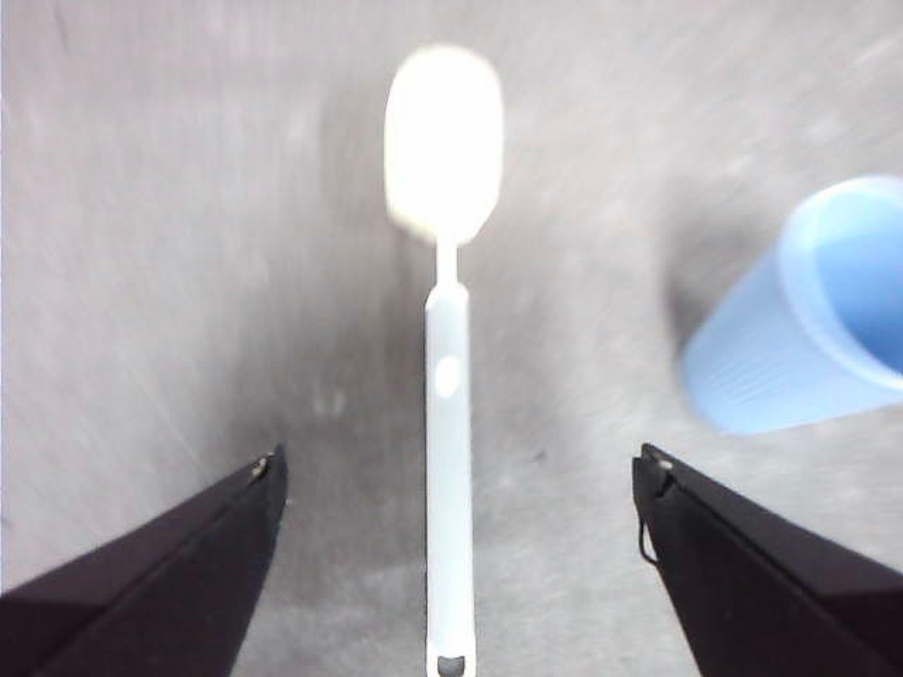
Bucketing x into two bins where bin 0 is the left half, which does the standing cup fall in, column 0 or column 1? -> column 1
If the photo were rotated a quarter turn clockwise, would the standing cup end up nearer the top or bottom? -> bottom
